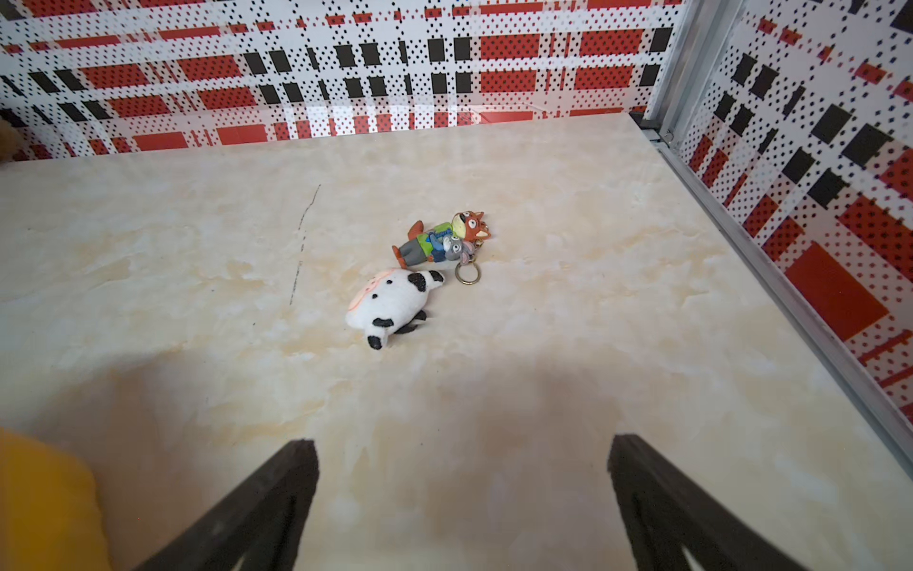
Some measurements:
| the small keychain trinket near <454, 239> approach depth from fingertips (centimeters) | 18.0 |
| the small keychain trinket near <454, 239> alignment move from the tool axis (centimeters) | left by 0.4, then up by 0.3 |
